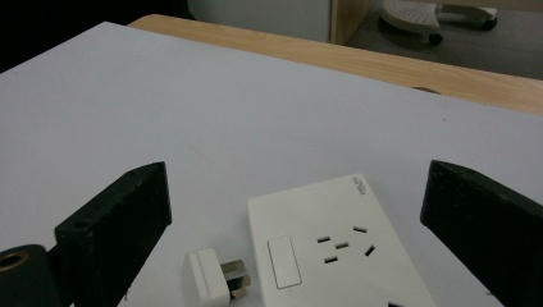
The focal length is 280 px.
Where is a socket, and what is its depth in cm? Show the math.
Pixel: (333, 250)
Opposite edges: (256, 265), (399, 239)
Size in pixels = √((399 − 256)² + (265 − 239)²) = 145 px
Physical size ≈ 8.5 cm
Distance from the camera = focal length × physical size ÷ size in pixels = 280 × 8.5 ÷ 145 = 16.4 cm
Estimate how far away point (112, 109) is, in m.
0.325
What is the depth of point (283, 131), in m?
0.271
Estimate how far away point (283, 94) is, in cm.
31.1
